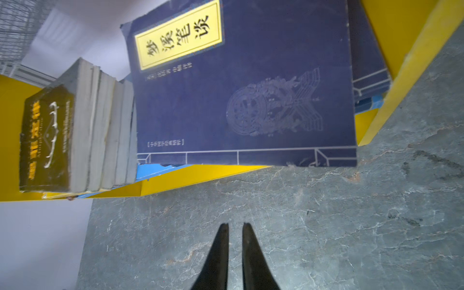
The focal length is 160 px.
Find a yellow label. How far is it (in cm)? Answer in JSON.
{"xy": [191, 32], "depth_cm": 13.4}
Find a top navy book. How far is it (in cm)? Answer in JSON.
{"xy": [240, 68], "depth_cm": 11.7}
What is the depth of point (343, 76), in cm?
8.7
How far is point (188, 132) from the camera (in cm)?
13.9
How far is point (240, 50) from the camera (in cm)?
11.7
